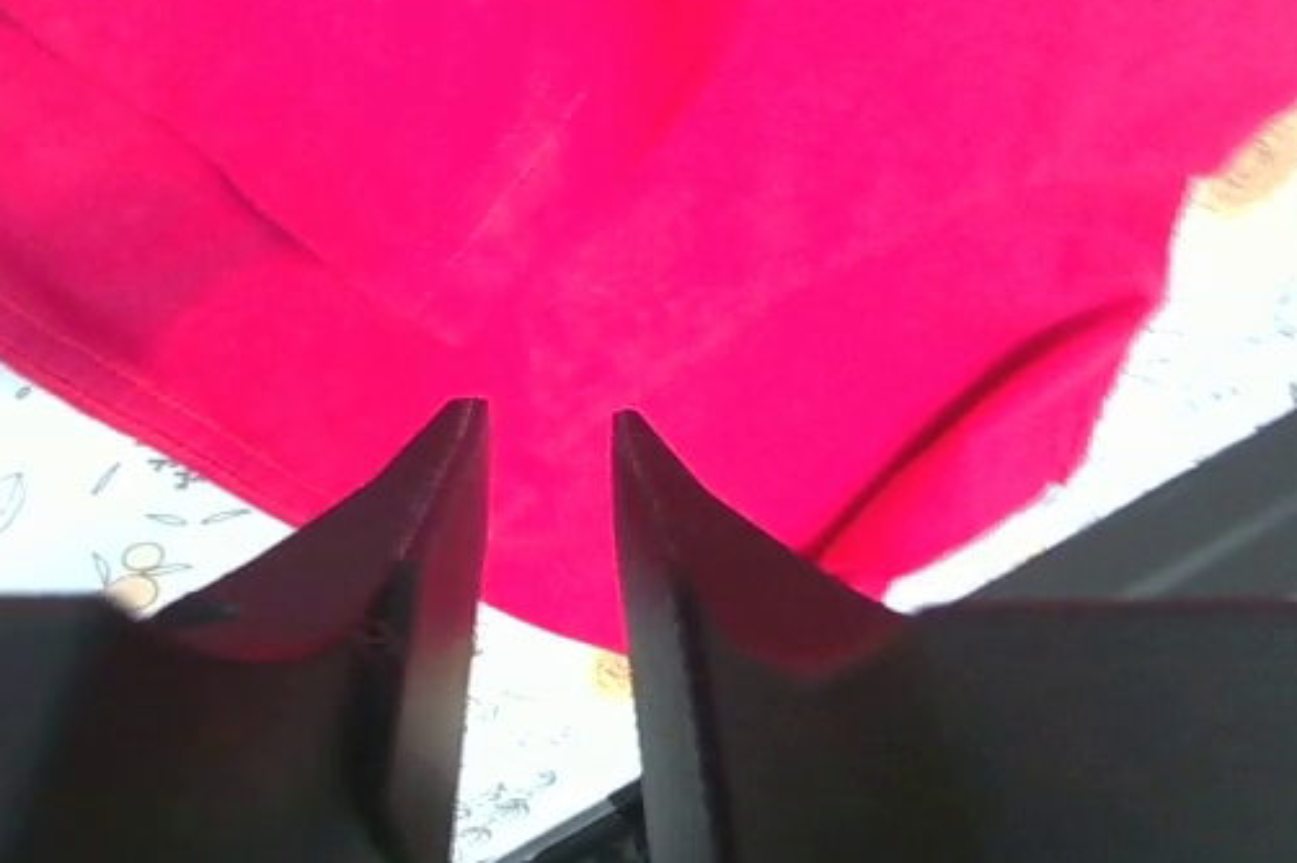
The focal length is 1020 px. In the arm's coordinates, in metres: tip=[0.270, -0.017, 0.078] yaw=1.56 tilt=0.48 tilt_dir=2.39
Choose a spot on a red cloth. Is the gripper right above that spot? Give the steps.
Red cloth: at (735, 52)
Going straight down, the gripper lands at: (442, 242)
Error right in the image: about 0.061 m
Error up in the image: about 0.033 m
Image right, in the arm's axes = (cos(yaw), sin(yaw)) = (cos(1.56), sin(1.56)) = (0.011, 1.000)
Image up, in the arm's axes = (-sin(yaw), cos(yaw)) = (-1.000, 0.011)
Move = error right * image right + error up * image up = 0.061 * (0.011, 1.000) + 0.033 * (-1.000, 0.011) = (-0.032, 0.061) m
Target = tip + move = (0.270, -0.017) + (-0.032, 0.061) = (0.238, 0.044) m
Distance to move = sqrt((-0.032)^2 + 0.061^2) = 0.069 m
Lined up (within 0.02 m)? 0.069 >= 0.02, so no
